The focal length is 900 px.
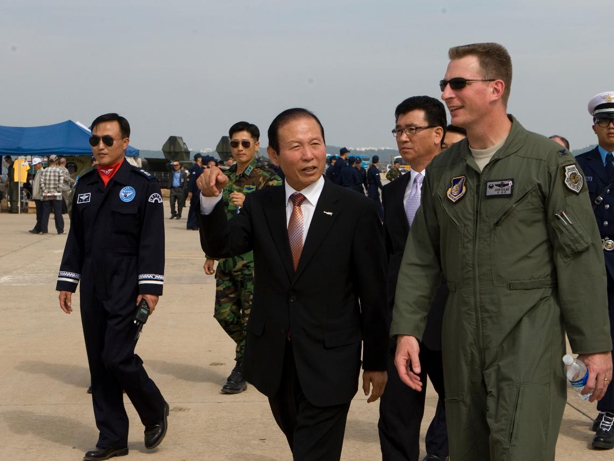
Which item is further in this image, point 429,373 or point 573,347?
point 429,373

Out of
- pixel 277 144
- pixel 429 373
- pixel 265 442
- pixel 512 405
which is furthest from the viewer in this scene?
pixel 265 442

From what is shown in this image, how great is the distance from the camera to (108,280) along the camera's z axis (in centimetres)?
530

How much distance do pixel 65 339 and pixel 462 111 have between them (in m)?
6.64

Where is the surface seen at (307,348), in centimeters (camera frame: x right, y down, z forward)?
(0, 49, 370)

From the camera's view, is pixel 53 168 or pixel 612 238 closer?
pixel 612 238

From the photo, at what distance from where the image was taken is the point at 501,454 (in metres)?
3.12

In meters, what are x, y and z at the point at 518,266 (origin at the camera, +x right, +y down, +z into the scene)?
(0.75, 0.13, 3.17)

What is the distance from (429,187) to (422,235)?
0.19 meters

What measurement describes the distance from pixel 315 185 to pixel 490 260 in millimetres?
942

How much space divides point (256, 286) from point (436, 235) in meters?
0.86

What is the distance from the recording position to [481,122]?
336 cm

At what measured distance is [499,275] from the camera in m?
3.18

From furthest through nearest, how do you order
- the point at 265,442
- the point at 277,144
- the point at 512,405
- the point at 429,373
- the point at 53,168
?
the point at 53,168
the point at 265,442
the point at 429,373
the point at 277,144
the point at 512,405

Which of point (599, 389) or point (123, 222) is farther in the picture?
point (123, 222)

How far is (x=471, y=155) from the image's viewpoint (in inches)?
134

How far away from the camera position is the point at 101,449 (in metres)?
5.37

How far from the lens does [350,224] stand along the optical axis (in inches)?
149

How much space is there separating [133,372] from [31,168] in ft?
96.1

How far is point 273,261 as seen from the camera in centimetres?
378

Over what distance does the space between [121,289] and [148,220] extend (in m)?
0.45

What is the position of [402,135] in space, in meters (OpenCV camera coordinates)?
(0.55, -0.54, 5.16)

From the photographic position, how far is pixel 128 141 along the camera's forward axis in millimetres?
5764
